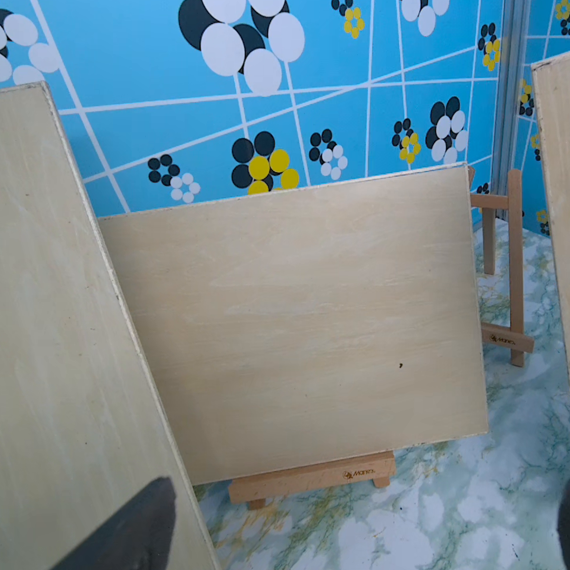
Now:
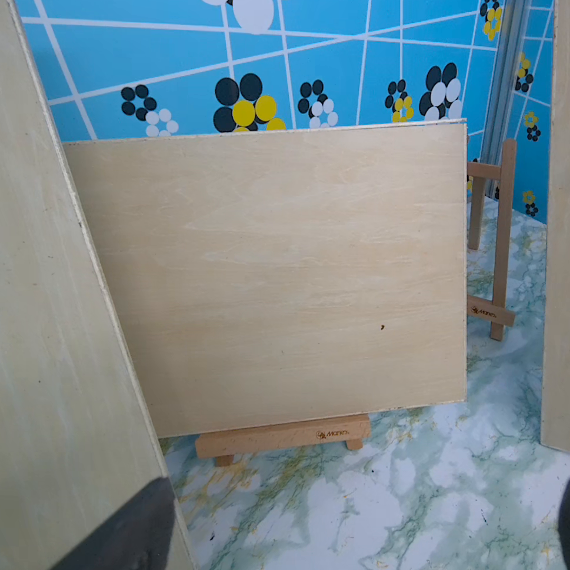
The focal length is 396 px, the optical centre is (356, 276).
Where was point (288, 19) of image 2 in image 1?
[295, 78]
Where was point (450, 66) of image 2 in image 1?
[453, 100]
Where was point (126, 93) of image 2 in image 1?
[152, 163]
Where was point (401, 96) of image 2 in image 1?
[407, 134]
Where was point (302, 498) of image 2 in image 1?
[333, 539]
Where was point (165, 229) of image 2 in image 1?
[192, 288]
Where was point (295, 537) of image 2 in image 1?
out of view
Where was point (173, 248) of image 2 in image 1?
[199, 304]
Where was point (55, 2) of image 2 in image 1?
[88, 93]
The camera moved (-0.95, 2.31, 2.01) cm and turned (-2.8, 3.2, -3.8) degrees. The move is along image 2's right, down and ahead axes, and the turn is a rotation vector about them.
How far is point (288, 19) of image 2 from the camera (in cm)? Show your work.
In image 1: (295, 78)
Lens distortion: small, but non-square pixels can throw off triangulation
Depth ≈ 53.1 cm
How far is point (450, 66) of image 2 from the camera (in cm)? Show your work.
In image 1: (453, 100)
Lens distortion: small, but non-square pixels can throw off triangulation
Depth ≈ 75.7 cm
